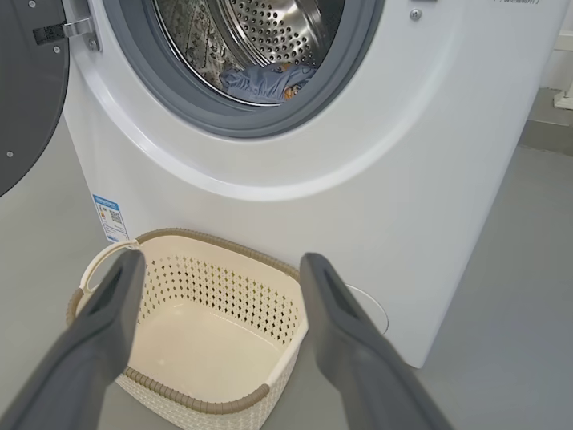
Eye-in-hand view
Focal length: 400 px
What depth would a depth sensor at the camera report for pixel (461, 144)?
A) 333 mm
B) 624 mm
A) 333 mm
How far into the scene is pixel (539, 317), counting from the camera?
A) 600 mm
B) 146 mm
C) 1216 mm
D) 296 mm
A) 600 mm
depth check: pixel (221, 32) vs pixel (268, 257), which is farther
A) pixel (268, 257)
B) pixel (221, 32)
B) pixel (221, 32)
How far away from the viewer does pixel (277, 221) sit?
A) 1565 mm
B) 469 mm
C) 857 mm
B) 469 mm
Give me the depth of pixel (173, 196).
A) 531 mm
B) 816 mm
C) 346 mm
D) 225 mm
A) 531 mm
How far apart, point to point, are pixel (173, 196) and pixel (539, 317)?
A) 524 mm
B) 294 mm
A) 524 mm
